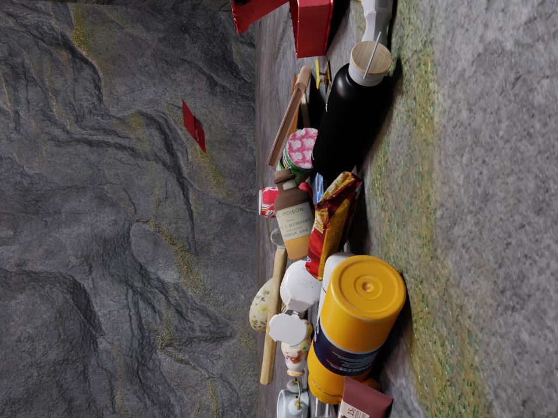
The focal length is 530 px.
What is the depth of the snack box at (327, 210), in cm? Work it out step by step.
Edge pixels: (337, 178), (325, 258)
Real size across the line of sight ≈ 12.9 cm
Size in pixels = √((337 - 325)² + (258 - 178)²) = 81 px
Depth = focal length × real size / size in pixels = 530 × 12.9 / 81 = 84.4 cm
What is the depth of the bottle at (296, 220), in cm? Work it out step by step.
Edge pixels: (284, 168), (304, 258)
Real size across the line of sight ≈ 15.9 cm
Size in pixels = √((304 - 284)² + (258 - 168)²) = 92 px
Depth = focal length × real size / size in pixels = 530 × 15.9 / 92 = 91.6 cm
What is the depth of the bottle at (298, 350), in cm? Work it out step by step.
Edge pixels: (305, 319), (292, 377)
Real size across the line of sight ≈ 11.7 cm
Size in pixels = √((305 - 292)² + (377 - 319)²) = 59 px
Depth = focal length × real size / size in pixels = 530 × 11.7 / 59 = 105.1 cm
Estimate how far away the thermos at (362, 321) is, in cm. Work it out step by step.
Edge pixels: (383, 260), (315, 397)
Real size across the line of sight ≈ 17.2 cm
Size in pixels = √((383 - 315)² + (397 - 260)²) = 153 px
Depth = focal length × real size / size in pixels = 530 × 17.2 / 153 = 59.6 cm
